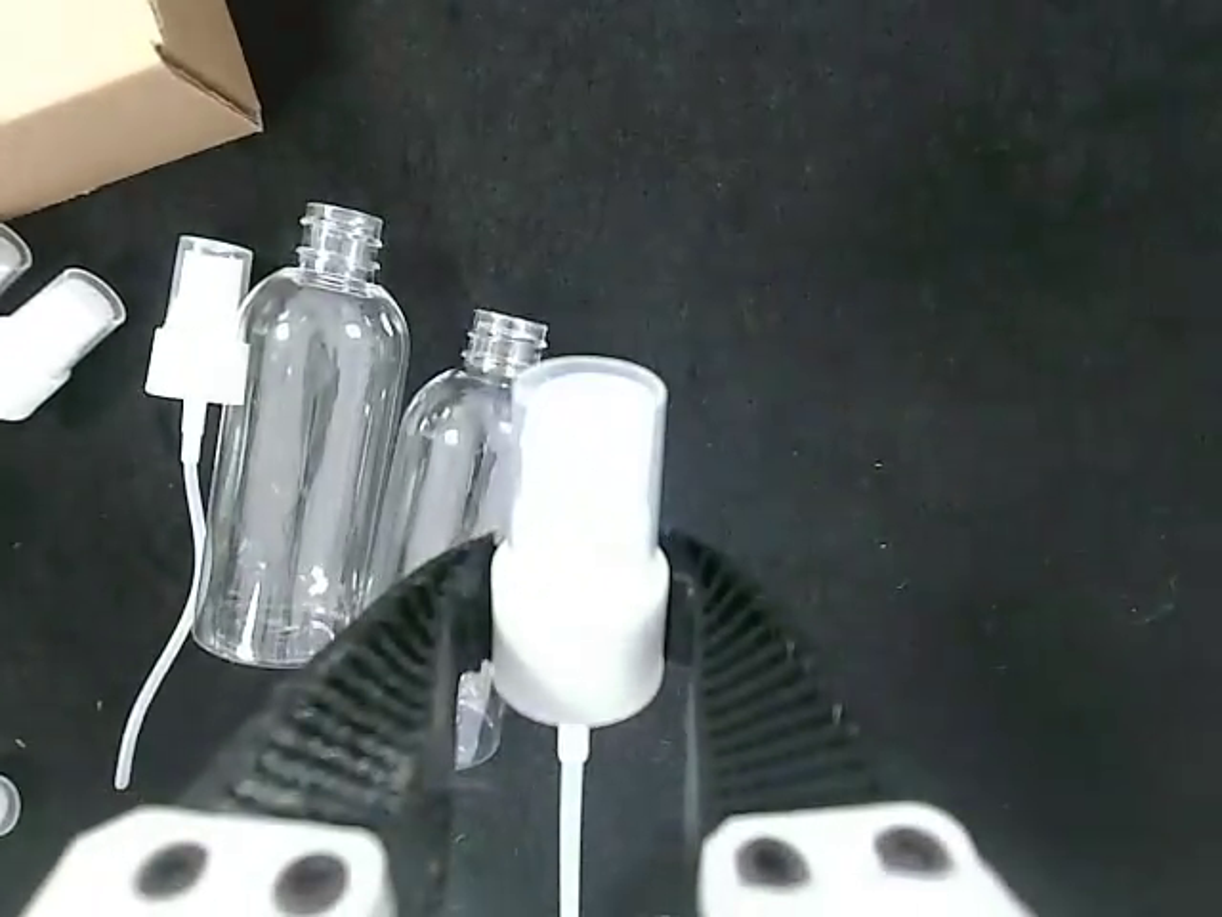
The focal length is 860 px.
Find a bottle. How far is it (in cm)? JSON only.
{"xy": [308, 447], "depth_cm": 21.9}
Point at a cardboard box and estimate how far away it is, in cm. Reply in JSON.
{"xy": [117, 86], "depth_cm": 18.2}
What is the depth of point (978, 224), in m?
0.22
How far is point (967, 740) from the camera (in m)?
0.24
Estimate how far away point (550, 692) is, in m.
0.12
